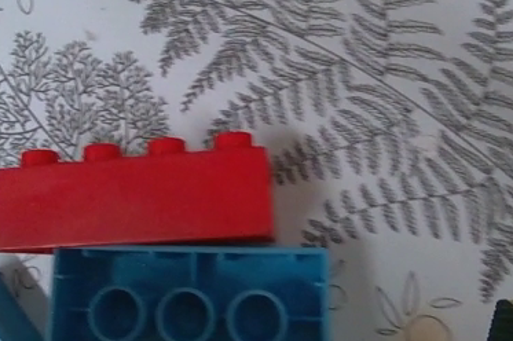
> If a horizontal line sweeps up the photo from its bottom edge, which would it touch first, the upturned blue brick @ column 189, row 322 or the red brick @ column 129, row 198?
the upturned blue brick
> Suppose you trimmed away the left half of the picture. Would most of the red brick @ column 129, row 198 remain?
no
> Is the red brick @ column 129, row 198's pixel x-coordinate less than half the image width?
yes
